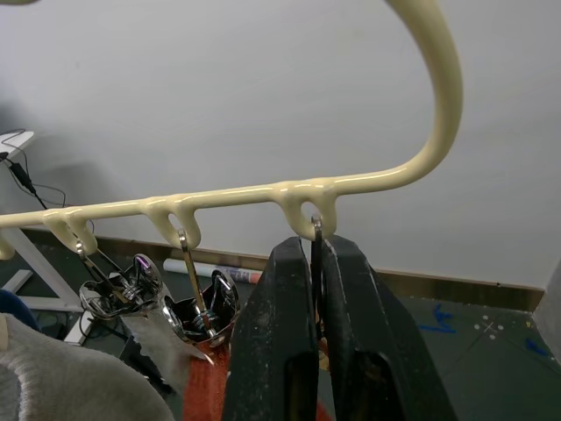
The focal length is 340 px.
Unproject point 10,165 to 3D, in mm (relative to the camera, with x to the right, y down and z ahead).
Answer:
(-690, -105, 851)

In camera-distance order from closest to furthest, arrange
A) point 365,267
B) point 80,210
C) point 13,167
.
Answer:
point 365,267 → point 80,210 → point 13,167

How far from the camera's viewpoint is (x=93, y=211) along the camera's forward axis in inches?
4.59

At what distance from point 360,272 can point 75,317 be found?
126.2 centimetres

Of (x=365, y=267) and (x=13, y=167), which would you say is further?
(x=13, y=167)

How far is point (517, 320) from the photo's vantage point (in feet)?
3.144

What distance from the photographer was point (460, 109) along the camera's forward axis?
7.1 cm

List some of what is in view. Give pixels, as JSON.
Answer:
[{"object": "clip hanger", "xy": [262, 192]}]

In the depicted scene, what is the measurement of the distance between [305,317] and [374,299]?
15 mm

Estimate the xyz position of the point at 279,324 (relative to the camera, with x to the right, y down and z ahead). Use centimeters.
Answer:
(0.0, 2.2, 6.3)

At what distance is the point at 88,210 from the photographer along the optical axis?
4.57 inches

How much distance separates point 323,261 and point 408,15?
0.058 metres

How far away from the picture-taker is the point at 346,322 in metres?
0.065

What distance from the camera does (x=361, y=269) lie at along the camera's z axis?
76 millimetres

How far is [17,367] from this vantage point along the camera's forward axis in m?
0.183

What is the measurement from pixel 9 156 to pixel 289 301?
1077mm

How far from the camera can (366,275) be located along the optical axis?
7.4cm
